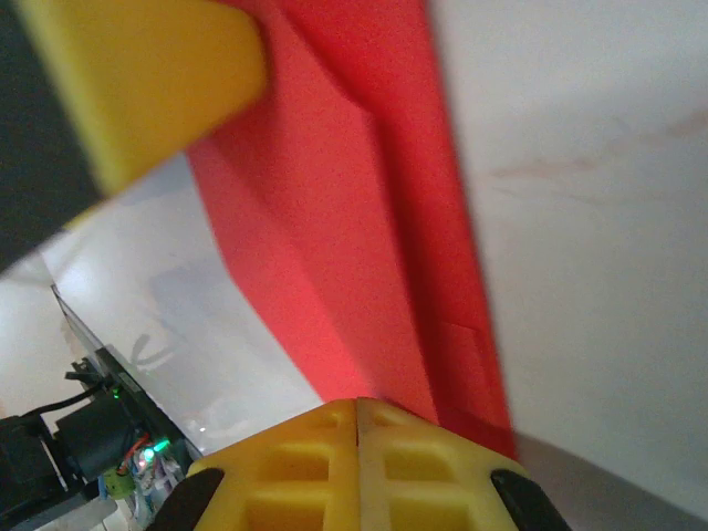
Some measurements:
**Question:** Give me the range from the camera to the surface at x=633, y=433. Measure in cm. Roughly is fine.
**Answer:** 6 cm

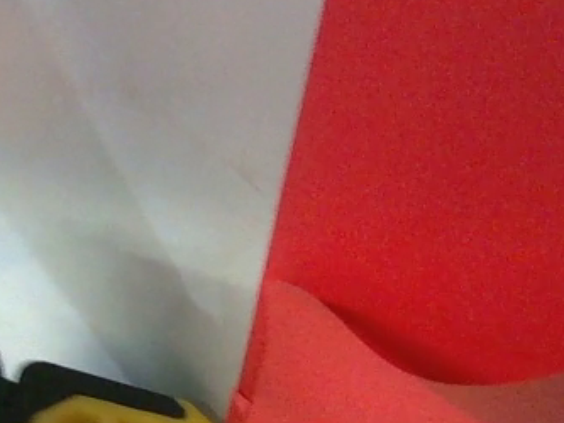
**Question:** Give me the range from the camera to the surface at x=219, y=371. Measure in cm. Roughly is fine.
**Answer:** 16 cm

